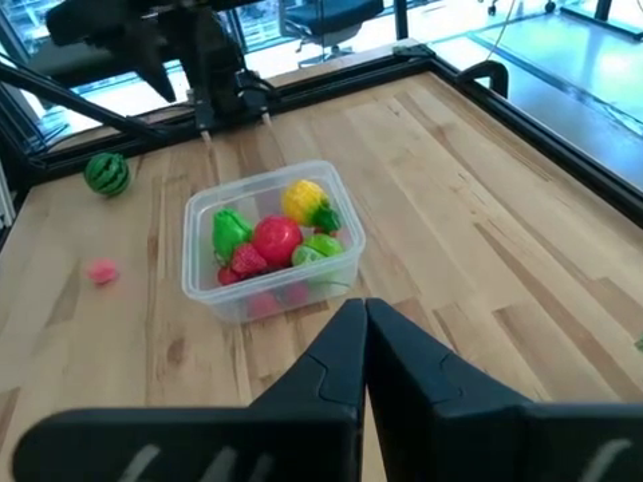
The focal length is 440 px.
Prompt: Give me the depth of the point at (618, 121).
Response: 2.115 meters

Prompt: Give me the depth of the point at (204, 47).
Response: 0.655 meters

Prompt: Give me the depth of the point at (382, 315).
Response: 0.095 meters

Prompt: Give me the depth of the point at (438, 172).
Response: 0.547 meters

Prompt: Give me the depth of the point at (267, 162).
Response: 0.634 meters

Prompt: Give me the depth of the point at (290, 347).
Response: 0.392 meters

